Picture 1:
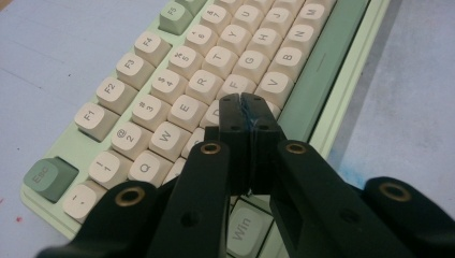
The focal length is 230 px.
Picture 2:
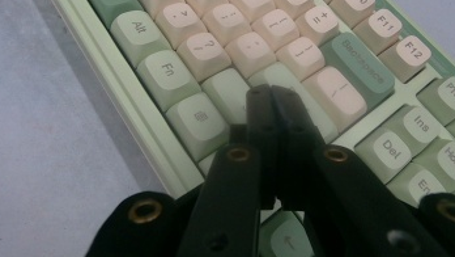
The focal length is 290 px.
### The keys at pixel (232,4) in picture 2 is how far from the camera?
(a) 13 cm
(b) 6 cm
a

